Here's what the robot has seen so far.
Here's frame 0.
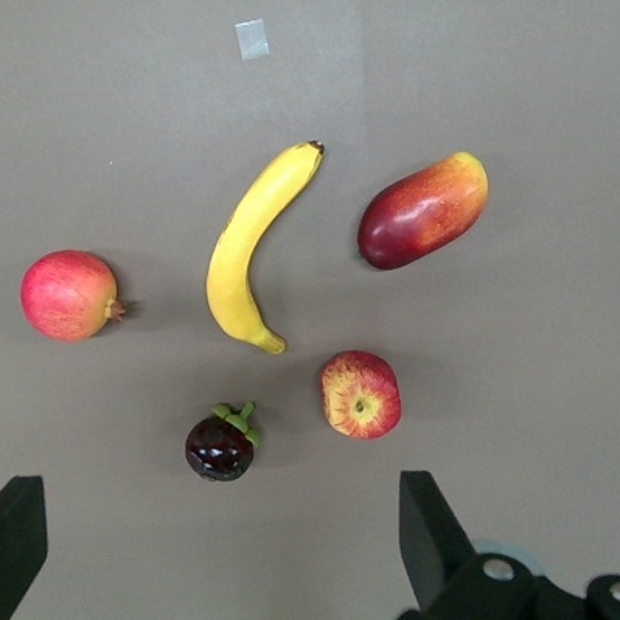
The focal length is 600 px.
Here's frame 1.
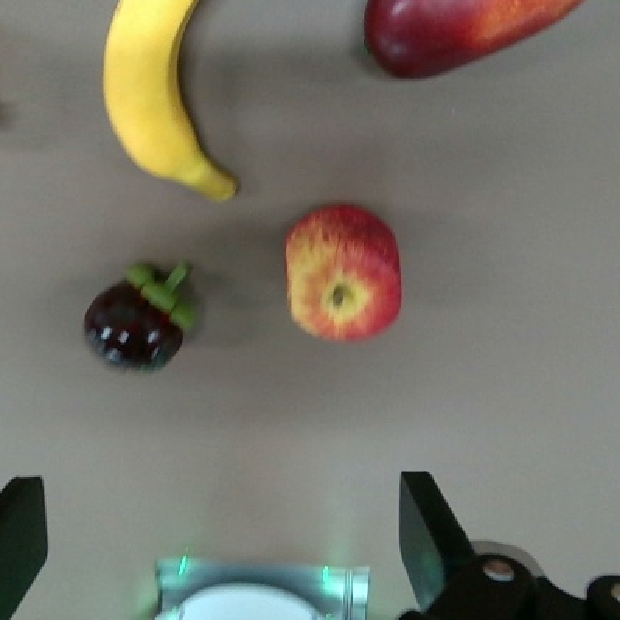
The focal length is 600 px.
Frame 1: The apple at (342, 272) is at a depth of 32 centimeters.
